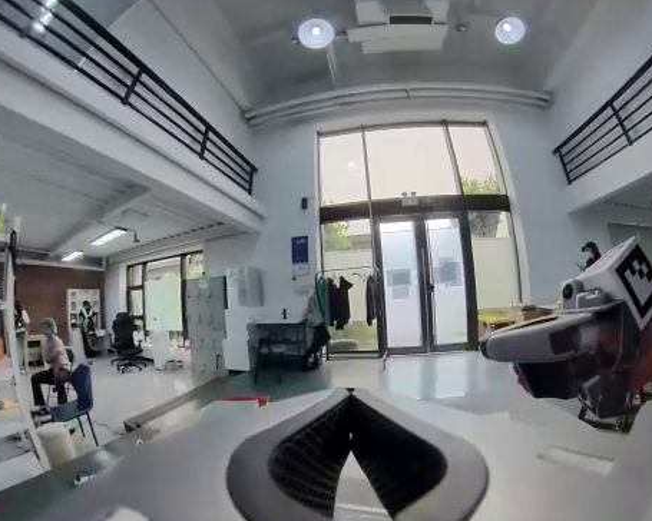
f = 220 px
The distance separating the surface at (x=229, y=249) and the surface at (x=174, y=145) is roughly 2.3 metres.
From the lens, the surface at (x=222, y=189) is about 2.8 metres away.
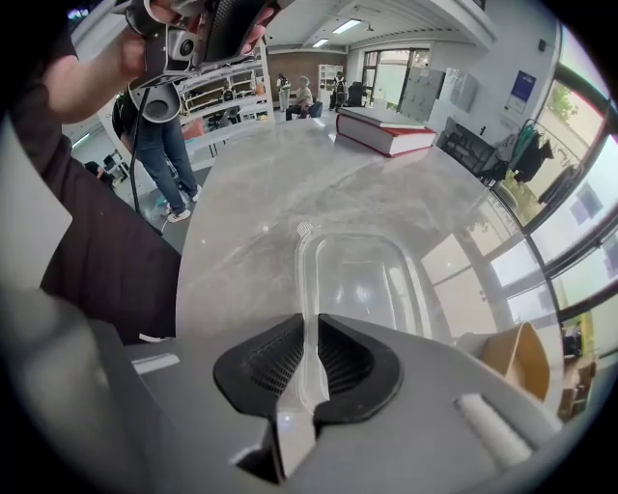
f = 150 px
The distance separating the surface at (x=289, y=255) and the surface at (x=407, y=154) is roughly 0.4 metres.
From the lens, the surface at (x=265, y=197) is about 0.2 metres away.
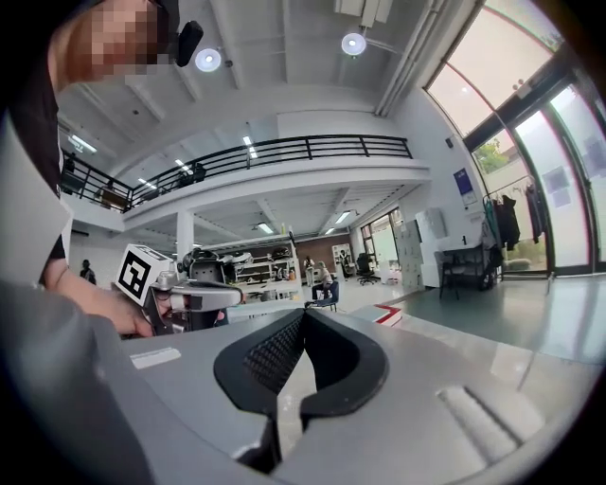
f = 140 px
The distance separating the surface at (x=301, y=248) and the surface at (x=364, y=273) is roughly 2.9 metres.
From the lens, the surface at (x=340, y=307) is about 3.4 metres away.
